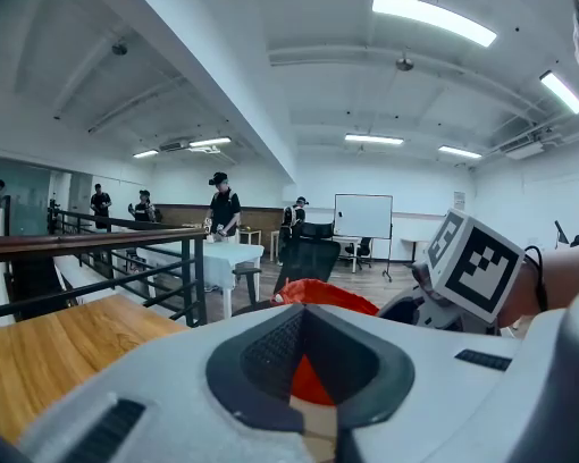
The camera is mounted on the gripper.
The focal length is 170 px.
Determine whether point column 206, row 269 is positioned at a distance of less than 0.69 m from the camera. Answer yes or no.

No

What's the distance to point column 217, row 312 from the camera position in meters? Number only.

1.96

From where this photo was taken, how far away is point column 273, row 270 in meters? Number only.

3.86

